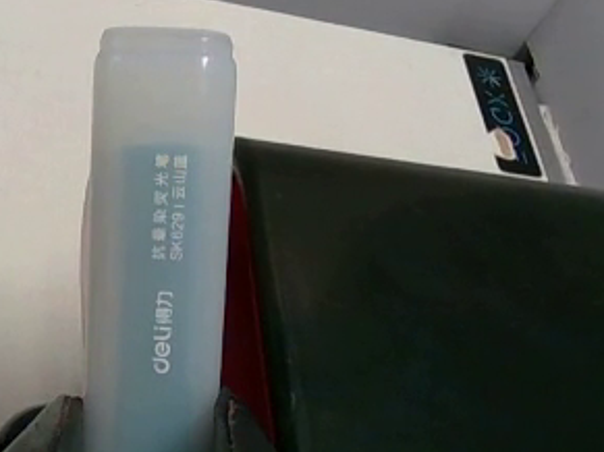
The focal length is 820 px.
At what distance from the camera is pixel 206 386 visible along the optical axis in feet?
0.432

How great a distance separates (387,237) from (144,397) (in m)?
0.111

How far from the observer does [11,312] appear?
0.367 metres

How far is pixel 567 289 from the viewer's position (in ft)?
0.786

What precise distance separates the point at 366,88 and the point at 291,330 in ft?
1.288

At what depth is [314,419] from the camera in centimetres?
18.2

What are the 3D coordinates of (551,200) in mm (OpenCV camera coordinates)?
(75, -7, 263)

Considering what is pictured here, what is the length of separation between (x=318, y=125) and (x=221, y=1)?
0.510 ft

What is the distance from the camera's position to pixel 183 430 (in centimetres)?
12.9

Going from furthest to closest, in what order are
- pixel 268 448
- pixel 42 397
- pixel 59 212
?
pixel 59 212 → pixel 42 397 → pixel 268 448

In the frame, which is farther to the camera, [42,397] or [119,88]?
[42,397]

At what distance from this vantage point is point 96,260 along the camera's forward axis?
0.427 ft

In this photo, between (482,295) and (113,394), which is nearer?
(113,394)

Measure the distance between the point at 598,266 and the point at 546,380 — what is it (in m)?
0.050

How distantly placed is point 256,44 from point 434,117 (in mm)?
130

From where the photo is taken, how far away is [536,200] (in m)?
0.260

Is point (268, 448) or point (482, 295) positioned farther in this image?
point (482, 295)

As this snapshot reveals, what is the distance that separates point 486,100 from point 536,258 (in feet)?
1.270

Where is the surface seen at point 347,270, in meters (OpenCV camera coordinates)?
(0.011, 0.012, 0.212)

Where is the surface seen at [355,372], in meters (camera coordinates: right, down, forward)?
(0.013, 0.035, 0.194)

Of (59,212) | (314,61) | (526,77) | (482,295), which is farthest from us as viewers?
(526,77)

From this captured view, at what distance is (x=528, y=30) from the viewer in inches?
27.40

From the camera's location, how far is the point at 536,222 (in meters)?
0.252
